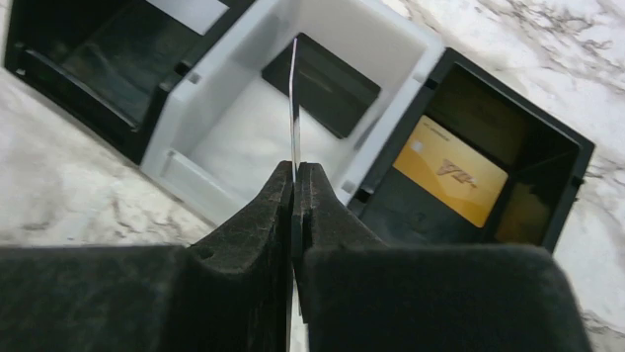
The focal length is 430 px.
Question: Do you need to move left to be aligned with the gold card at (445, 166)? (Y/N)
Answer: N.

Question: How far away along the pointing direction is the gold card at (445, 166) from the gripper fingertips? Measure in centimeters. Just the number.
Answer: 11

